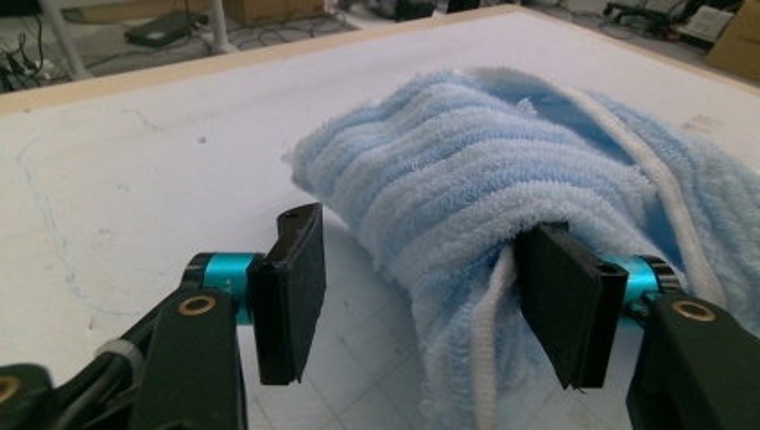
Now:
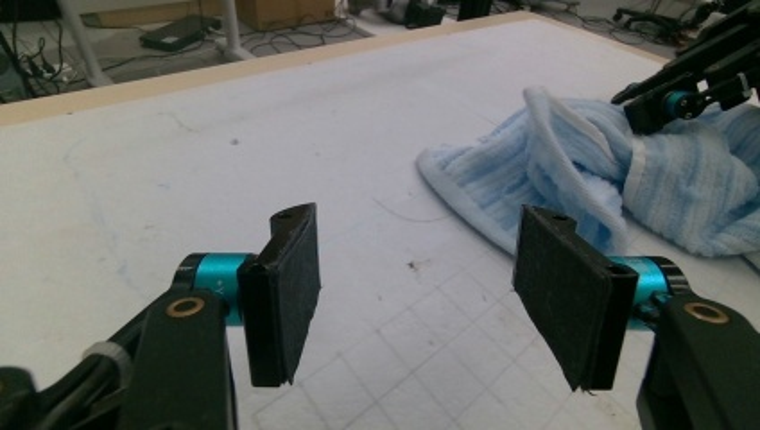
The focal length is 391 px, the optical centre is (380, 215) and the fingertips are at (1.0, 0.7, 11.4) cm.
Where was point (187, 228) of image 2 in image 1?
[144, 232]
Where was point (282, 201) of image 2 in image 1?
[248, 202]
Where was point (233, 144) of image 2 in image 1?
[200, 142]
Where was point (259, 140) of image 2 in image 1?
[227, 138]
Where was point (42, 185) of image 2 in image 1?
out of view
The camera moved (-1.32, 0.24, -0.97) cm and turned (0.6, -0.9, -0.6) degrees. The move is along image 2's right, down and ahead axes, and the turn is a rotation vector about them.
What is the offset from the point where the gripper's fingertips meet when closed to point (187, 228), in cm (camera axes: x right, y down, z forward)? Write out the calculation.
In image 1: (144, 232)
Lens distortion: small
Without the rotation = (144, 232) rotated by (-0.6, 0.9, 0.6) degrees = (152, 234)
Shift in x = 152 - 187 = -35 px
Pixels from centre = 152 - 380 = -228 px
Depth = (focal length * move right - pixels from centre * move ahead) / shift = (391 * (-1.32) - (-228) * (-0.97)) / (-35) = (-516.12 - 221.16) / (-35) = -737.28 / (-35) = 21.1 cm
Right of the camera = (x - centre x) * depth / focal length = (187 - 380) * 21.1 / 391 = -10.4 cm
Down from the camera = (y - centre y) * depth / focal length = (228 - 215) * 21.1 / 391 = 0.7 cm
From the fingertips = (right, down, depth) - fingertips = (-10.4, 0.7, 21.1) - (1.0, 0.7, 11.4) = (-11.4, 0.0, 9.7) cm
Would closing now pinch that exact spot? no
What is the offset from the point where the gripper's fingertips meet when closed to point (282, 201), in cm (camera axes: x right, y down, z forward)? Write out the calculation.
In image 1: (248, 202)
Lens distortion: small
Without the rotation = (248, 202) rotated by (-0.6, 0.9, 0.6) degrees = (255, 205)
Shift in x = 255 - 282 = -27 px
Pixels from centre = 255 - 380 = -125 px
Depth = (focal length * move right - pixels from centre * move ahead) / shift = (391 * (-1.32) - (-125) * (-0.97)) / (-27) = (-516.12 - 121.25) / (-27) = -637.37 / (-27) = 23.6 cm
Right of the camera = (x - centre x) * depth / focal length = (282 - 380) * 23.6 / 391 = -5.9 cm
Down from the camera = (y - centre y) * depth / focal length = (201 - 215) * 23.6 / 391 = -0.8 cm
From the fingertips = (right, down, depth) - fingertips = (-5.9, -0.8, 23.6) - (1.0, 0.7, 11.4) = (-6.9, -1.5, 12.2) cm
Would closing now pinch that exact spot? no
